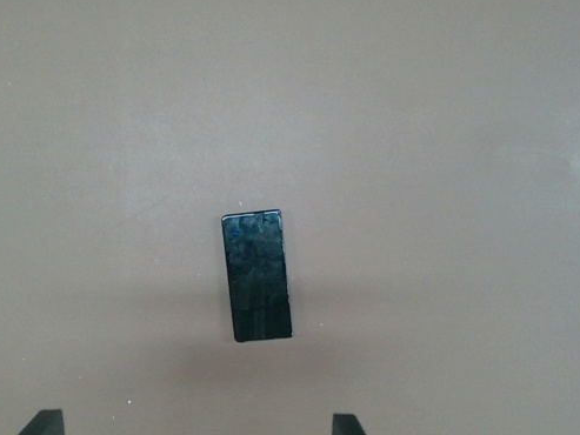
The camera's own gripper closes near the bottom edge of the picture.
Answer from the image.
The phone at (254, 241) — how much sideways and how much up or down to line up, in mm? Right 41 mm, up 35 mm.
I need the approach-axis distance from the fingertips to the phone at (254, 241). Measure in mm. 391 mm.
